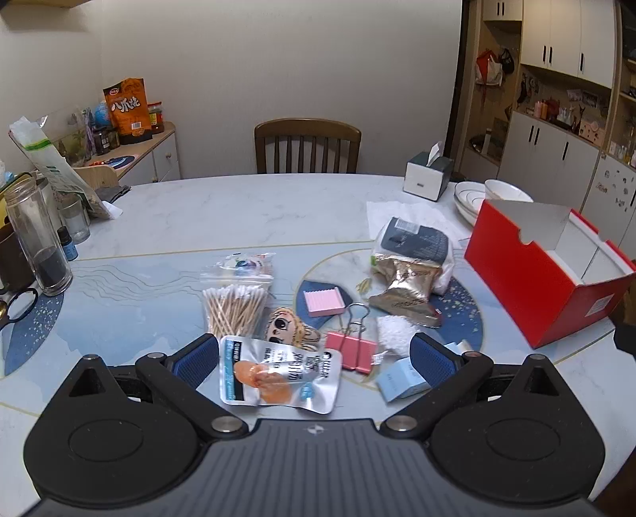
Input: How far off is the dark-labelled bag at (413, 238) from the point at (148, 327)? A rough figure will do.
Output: 36 centimetres
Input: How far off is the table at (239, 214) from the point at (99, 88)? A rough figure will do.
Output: 108 centimetres
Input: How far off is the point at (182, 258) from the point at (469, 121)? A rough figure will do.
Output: 327 centimetres
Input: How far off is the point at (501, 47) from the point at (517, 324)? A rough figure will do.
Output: 335 centimetres
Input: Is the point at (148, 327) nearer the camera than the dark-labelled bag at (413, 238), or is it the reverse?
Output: The point at (148, 327)
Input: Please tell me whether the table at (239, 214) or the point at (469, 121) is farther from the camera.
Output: The point at (469, 121)
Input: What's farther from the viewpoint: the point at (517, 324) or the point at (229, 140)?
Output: The point at (229, 140)
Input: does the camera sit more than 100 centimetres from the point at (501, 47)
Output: Yep
